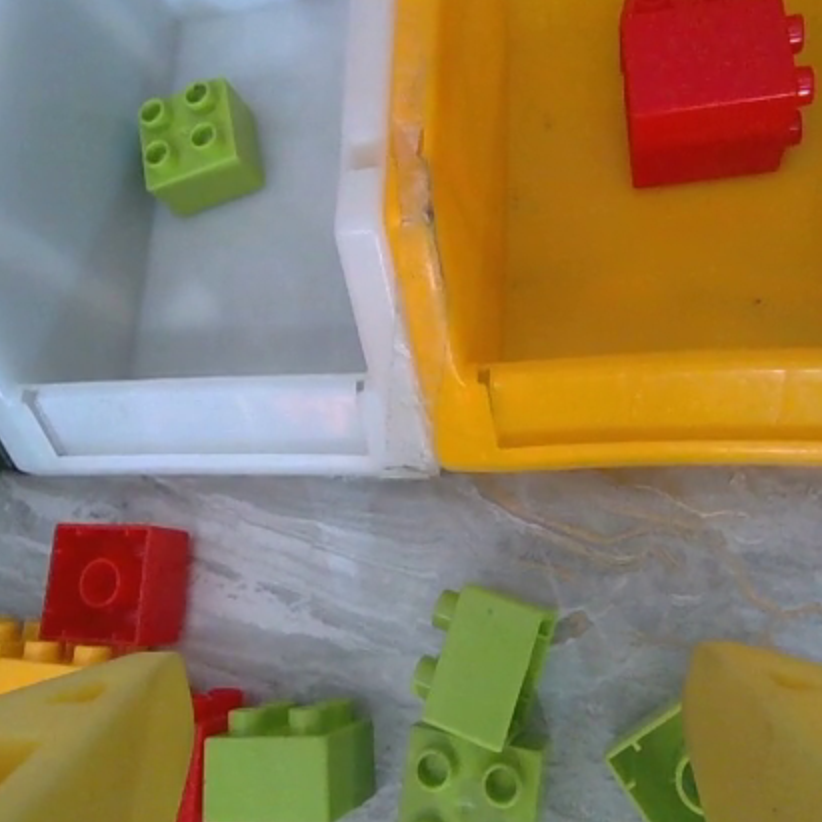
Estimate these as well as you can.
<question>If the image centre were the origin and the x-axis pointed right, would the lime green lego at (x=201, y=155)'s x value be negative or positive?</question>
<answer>negative</answer>
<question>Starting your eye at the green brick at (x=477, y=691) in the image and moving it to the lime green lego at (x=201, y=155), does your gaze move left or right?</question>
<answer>left</answer>
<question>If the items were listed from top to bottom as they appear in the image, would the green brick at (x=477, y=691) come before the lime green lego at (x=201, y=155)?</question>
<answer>no</answer>
